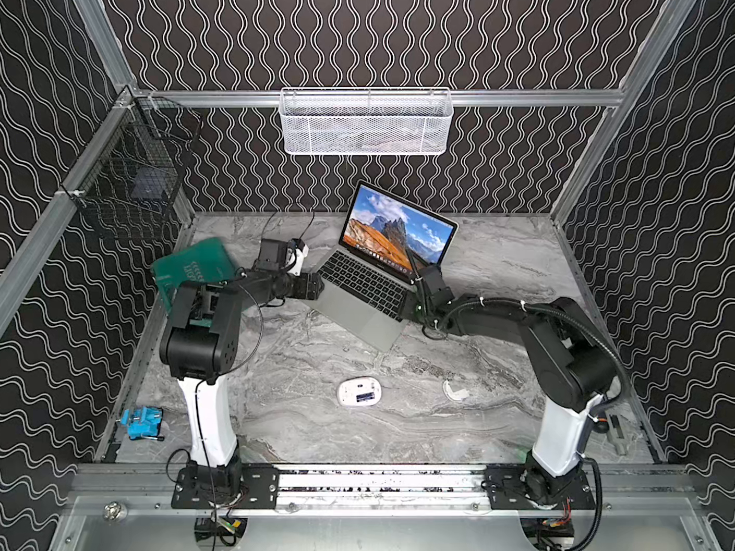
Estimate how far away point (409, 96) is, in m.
0.93
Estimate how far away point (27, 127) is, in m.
0.65
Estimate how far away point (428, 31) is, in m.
0.87
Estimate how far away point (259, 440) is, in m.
0.82
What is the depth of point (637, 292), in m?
0.92
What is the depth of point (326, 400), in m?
0.87
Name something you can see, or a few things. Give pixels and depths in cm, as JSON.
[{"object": "black wire basket", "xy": [136, 171], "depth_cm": 99.0}, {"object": "white wire mesh basket", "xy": [352, 121], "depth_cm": 104.2}, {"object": "aluminium base rail", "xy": [293, 490], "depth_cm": 76.8}]
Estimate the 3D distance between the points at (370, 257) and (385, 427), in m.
0.45
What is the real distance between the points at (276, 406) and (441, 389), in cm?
37.2
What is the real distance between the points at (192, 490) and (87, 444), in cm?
30.2
